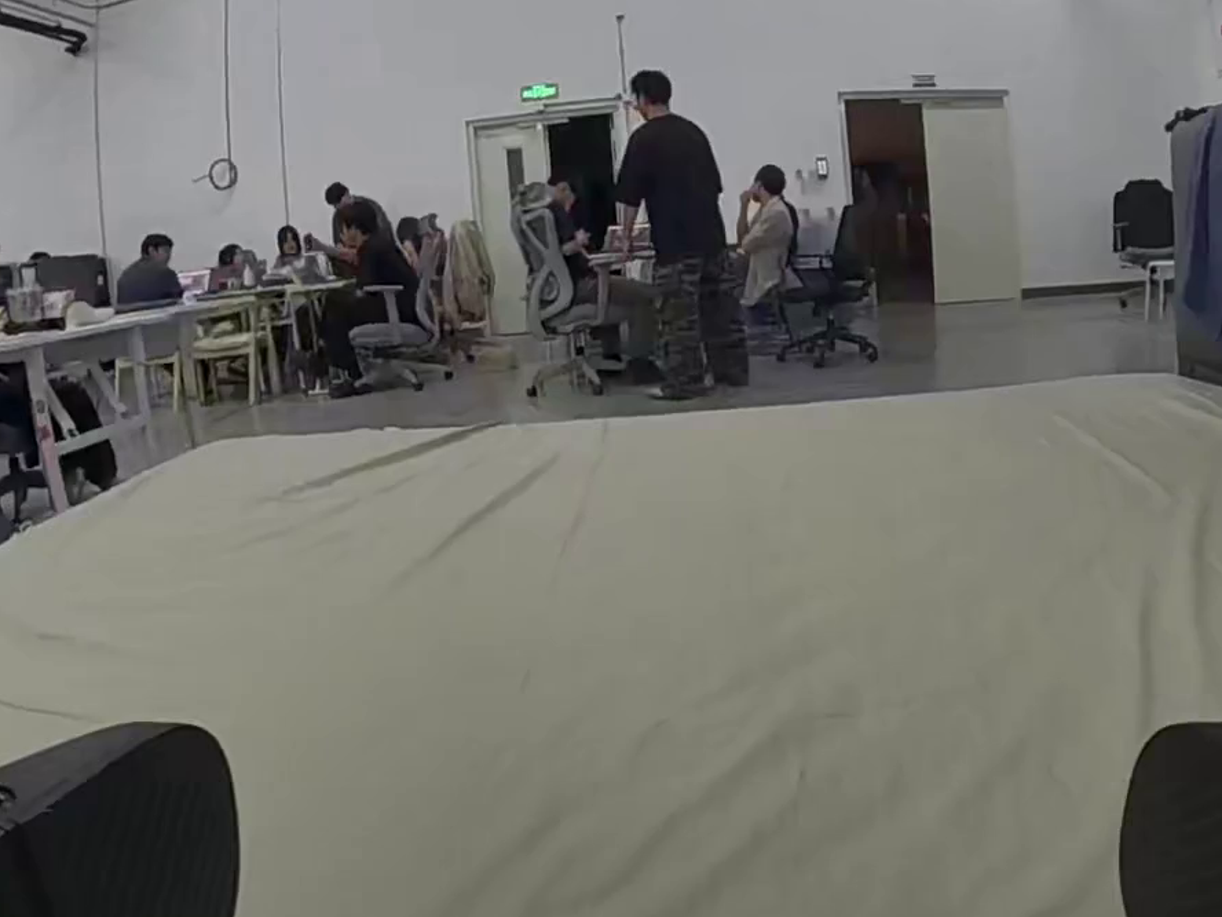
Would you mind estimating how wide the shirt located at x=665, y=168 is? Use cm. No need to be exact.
53 centimeters

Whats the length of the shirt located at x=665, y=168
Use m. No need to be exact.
0.75 meters

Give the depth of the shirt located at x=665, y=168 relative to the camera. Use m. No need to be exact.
3.90 meters

